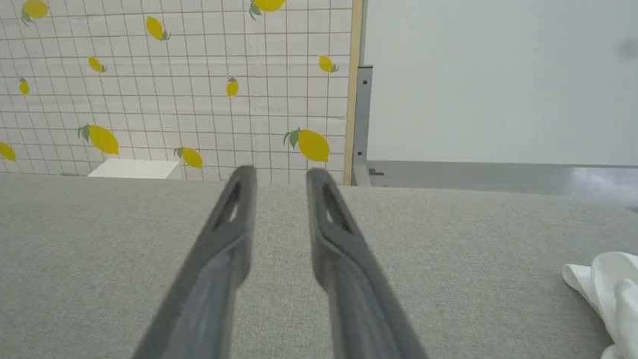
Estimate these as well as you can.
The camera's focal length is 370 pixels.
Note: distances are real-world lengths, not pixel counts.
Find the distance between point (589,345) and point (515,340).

Approximately 5.1 centimetres.

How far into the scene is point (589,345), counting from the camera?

Approximately 28.1 centimetres.

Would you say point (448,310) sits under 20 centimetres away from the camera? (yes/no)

No.

